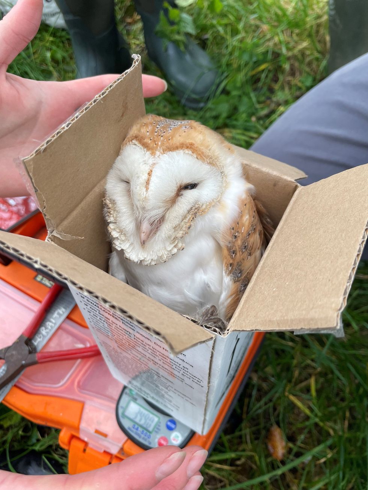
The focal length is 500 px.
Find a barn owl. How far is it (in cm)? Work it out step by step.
Location: (183, 219)
Endpoints: (151, 114), (222, 325)
Span in pixels = √((222 − 151)² + (325 − 114)²) = 223 px
Real span ≈ 15.0 cm
Distance from the camera = focal length × real span / span in pixels = 500 × 15.0 / 223 = 33.6 cm
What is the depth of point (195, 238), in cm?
34.3
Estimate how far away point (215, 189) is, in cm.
33.7
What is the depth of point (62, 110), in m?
0.444
